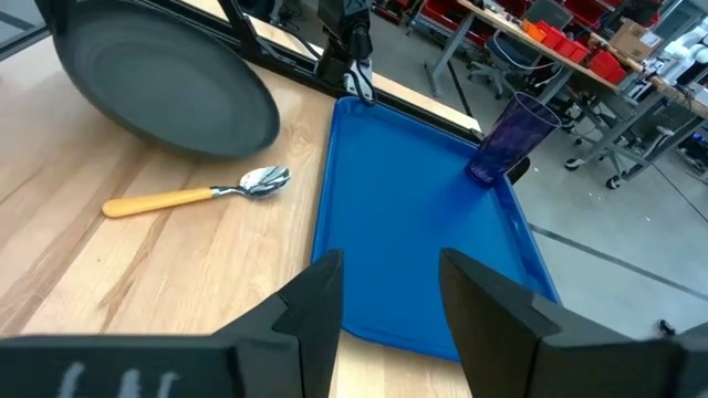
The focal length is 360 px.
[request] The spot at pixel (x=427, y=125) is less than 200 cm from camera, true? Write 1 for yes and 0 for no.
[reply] 1
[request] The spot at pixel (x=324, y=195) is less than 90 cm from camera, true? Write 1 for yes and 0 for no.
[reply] 1
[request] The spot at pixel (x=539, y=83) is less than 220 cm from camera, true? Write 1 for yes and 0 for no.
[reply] 0
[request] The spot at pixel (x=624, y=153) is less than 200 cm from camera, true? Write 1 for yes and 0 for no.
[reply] 0
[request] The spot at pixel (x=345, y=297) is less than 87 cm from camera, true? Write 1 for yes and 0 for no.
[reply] 1
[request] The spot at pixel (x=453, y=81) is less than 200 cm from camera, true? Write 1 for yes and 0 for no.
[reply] 0
